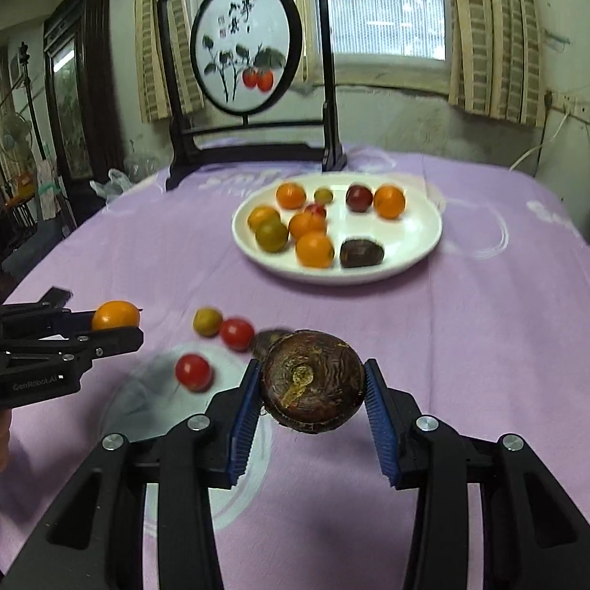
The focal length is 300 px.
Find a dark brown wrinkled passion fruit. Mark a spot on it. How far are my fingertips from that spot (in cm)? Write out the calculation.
Where the fingertips would meet: at (316, 374), depth ≈ 12.9 cm
Dark brown wrinkled passion fruit: at (312, 389), depth ≈ 10.4 cm
Forward = object depth - fingertip depth = 10.4 - 12.9 = -2.5 cm
Right of the fingertips ≈ -0.2 cm
Down from the fingertips ≈ -0.1 cm
Distance = √(forward² + right² + down²) = √((-2.5)² + (-0.2)² + (-0.1)²) = 2.5 cm
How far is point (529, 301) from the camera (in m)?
0.25
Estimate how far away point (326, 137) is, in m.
0.46
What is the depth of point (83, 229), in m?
0.45
